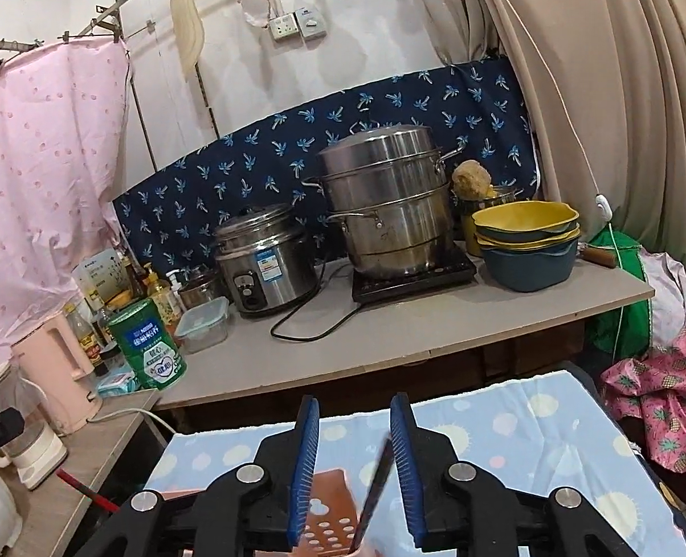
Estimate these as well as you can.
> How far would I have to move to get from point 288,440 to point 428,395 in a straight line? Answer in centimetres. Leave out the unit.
69.1
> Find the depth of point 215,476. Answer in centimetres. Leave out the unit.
43.1
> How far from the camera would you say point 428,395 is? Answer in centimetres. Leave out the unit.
71.9
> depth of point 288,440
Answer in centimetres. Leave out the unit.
9.1
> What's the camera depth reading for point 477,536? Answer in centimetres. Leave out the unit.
5.0
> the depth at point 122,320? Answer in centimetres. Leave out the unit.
65.1
